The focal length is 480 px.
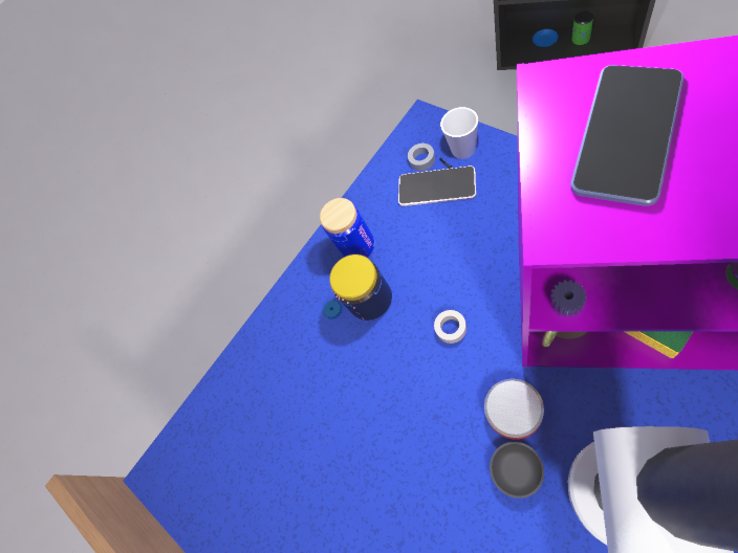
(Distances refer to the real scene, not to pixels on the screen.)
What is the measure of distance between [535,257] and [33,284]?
2644 millimetres

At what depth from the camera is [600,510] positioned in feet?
1.996

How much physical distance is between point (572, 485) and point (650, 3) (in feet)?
5.856

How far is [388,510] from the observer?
0.715 m

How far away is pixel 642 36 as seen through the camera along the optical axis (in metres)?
1.790

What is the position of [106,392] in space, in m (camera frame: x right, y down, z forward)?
(-1.076, 0.475, 2.003)

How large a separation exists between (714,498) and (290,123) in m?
2.277

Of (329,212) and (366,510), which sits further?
(329,212)

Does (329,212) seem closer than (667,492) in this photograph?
No

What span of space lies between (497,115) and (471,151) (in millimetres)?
1231

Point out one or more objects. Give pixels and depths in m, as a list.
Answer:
- gear (572, 294): 0.557 m
- jar (346, 227): 0.802 m

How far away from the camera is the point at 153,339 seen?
6.701 feet

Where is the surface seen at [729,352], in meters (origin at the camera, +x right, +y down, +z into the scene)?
(0.515, 0.109, 0.662)

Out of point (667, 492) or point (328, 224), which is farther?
point (328, 224)

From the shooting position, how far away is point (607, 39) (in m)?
1.987

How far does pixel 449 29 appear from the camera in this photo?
90.19 inches

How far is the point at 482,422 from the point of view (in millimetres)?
726

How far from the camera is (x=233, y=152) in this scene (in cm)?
236.3
